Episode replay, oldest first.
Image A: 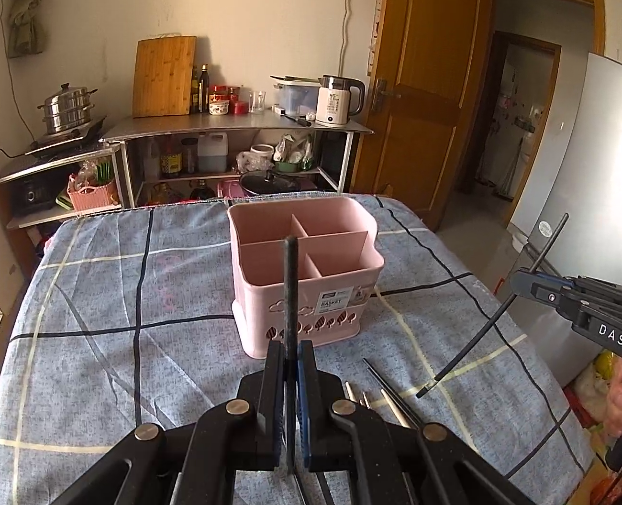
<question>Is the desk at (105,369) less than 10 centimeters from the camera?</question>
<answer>No.</answer>
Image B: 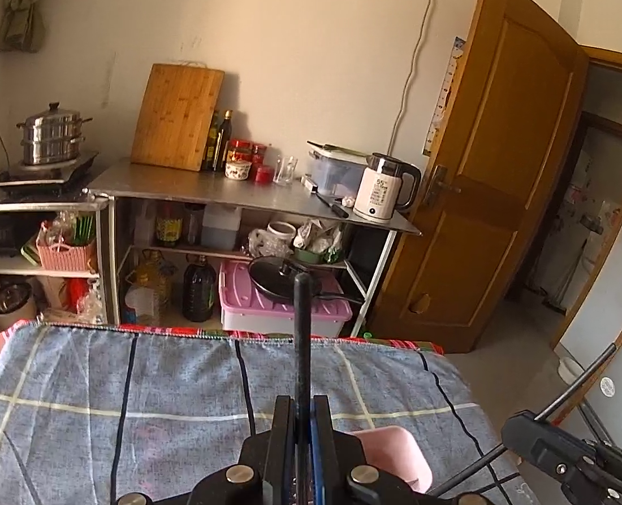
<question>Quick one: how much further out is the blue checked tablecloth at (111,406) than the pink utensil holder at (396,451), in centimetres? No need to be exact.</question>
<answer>Approx. 8 centimeters.</answer>
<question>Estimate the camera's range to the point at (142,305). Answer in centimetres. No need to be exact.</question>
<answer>Approx. 135 centimeters.</answer>
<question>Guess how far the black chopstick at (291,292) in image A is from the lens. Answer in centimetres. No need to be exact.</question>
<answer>Approx. 10 centimeters.</answer>
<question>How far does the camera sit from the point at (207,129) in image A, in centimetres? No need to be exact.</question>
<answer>Approx. 107 centimeters.</answer>
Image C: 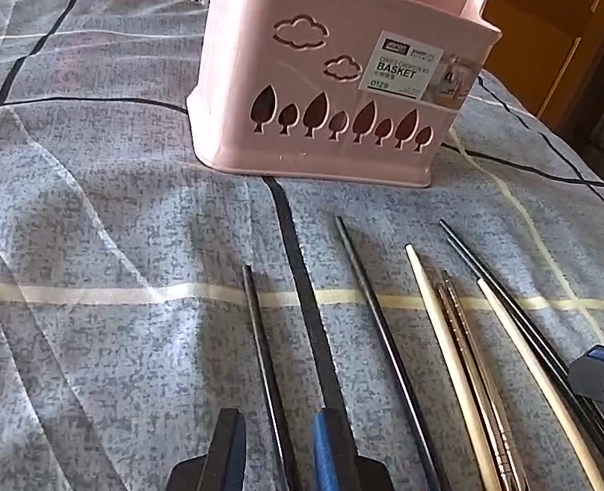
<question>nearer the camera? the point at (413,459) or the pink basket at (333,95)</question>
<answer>The point at (413,459).</answer>
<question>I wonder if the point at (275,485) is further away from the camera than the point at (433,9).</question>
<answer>No.</answer>
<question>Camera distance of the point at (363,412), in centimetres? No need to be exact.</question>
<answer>Approx. 15 centimeters.</answer>
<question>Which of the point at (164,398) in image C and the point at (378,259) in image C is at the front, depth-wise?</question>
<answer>The point at (164,398) in image C.</answer>
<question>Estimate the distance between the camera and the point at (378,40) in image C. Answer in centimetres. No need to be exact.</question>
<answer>Approx. 21 centimeters.</answer>
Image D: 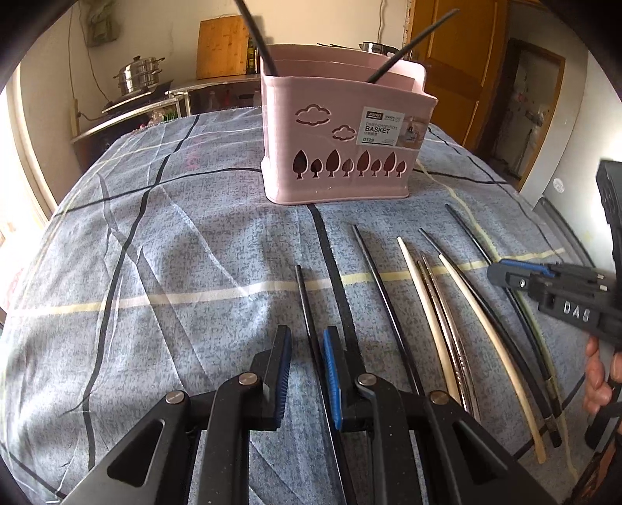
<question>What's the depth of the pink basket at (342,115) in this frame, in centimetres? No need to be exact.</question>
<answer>Approx. 15 centimeters.</answer>
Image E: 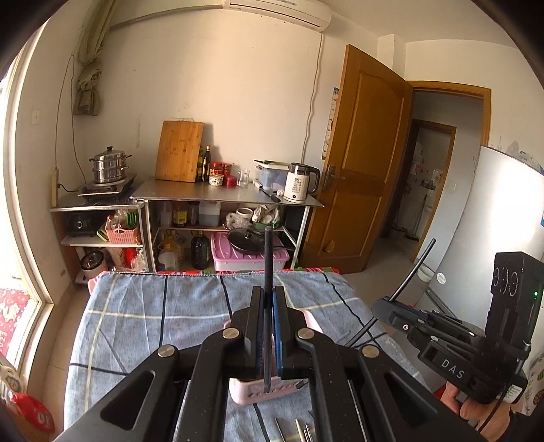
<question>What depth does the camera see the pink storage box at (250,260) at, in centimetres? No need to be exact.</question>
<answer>Approx. 137 centimeters.</answer>
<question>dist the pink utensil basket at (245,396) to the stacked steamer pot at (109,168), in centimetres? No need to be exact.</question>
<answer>Approx. 135 centimeters.</answer>
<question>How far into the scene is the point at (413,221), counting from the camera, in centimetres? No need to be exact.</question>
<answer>Approx. 322 centimeters.</answer>
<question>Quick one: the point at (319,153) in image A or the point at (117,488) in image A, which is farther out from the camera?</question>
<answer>The point at (319,153) in image A.</answer>
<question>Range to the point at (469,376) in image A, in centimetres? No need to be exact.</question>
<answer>Approx. 31 centimeters.</answer>
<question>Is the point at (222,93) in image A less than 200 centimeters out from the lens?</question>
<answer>Yes.</answer>
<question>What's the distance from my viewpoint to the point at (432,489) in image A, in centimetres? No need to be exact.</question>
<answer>Approx. 5 centimeters.</answer>
